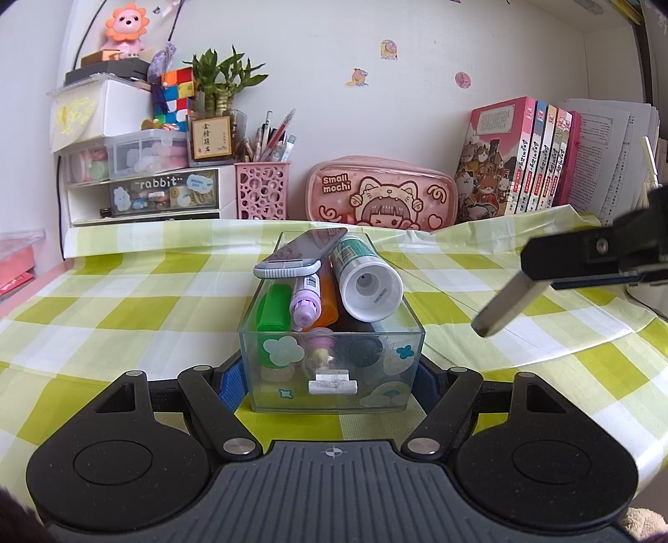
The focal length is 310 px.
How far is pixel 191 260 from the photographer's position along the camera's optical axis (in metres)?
0.314

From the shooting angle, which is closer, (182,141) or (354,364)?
(354,364)

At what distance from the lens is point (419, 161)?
19.05 inches

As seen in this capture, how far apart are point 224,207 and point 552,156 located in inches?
17.39

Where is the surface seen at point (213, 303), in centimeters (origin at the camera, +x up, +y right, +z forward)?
(-1.6, -9.2, 22.8)

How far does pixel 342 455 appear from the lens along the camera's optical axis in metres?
0.054

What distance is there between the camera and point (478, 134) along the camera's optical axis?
425mm

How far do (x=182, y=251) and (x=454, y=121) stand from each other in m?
0.471

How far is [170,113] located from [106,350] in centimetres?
36.0

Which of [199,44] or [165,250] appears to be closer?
[165,250]

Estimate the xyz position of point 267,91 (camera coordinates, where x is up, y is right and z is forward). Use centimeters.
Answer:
(29.7, -10.2, 41.5)

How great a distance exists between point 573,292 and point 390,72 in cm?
42.1

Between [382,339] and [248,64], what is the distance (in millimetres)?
459

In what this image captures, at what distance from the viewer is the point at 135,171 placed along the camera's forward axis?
11.45 inches

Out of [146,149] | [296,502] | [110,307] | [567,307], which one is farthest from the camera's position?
[146,149]

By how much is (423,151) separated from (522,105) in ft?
0.644

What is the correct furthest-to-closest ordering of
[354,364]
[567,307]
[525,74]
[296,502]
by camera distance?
[525,74] → [567,307] → [354,364] → [296,502]

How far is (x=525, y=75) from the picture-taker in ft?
1.376

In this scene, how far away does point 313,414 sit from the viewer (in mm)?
131

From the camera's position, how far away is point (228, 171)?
360mm

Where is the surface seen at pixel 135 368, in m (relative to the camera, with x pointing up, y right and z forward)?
(-0.049, -0.113, 0.147)

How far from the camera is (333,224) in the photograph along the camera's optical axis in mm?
362
